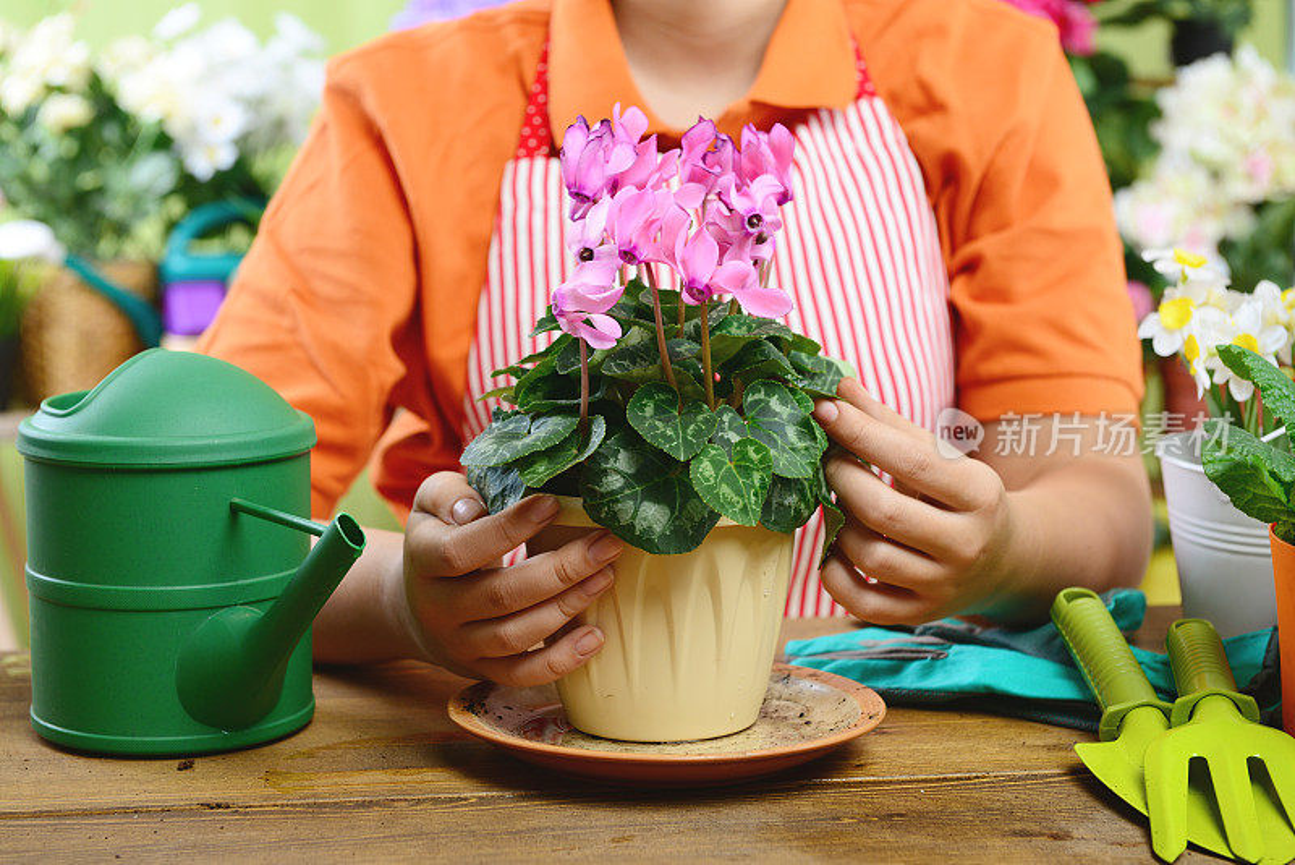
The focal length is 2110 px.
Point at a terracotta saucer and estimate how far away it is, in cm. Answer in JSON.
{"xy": [704, 762], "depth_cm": 84.7}
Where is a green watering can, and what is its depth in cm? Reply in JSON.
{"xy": [174, 561], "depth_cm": 90.7}
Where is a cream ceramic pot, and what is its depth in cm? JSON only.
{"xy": [677, 635], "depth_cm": 87.5}
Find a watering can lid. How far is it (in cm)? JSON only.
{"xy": [167, 417], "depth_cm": 90.7}
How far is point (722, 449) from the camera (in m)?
0.832
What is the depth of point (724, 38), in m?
1.275
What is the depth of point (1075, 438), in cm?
122.6
